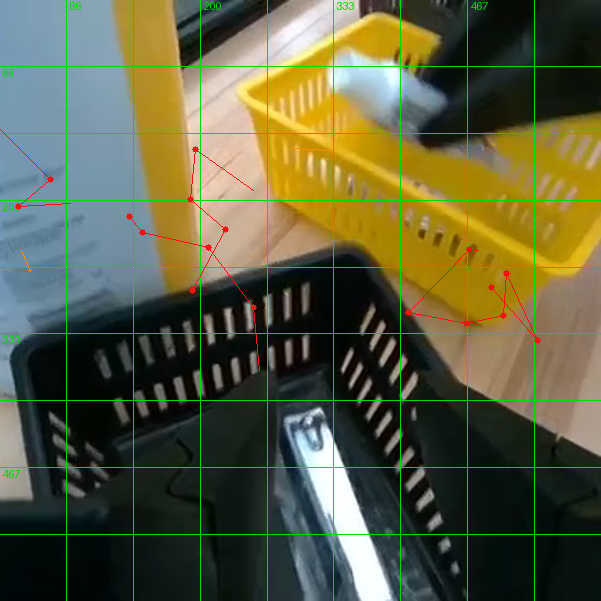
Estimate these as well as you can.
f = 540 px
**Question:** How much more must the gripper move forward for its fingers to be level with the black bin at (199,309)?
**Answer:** 6.1 cm from the fingertips.

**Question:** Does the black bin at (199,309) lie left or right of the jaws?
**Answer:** Hmm, left.

